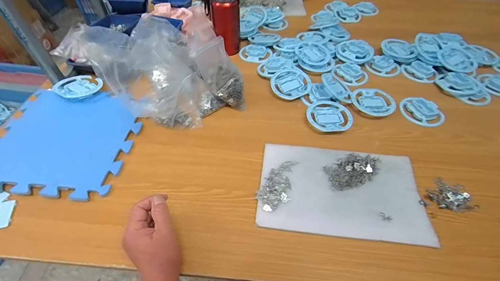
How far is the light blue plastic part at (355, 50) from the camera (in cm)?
75.6
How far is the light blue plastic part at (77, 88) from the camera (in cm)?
62.1
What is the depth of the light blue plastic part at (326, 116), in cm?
60.5
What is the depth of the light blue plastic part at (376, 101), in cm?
63.5
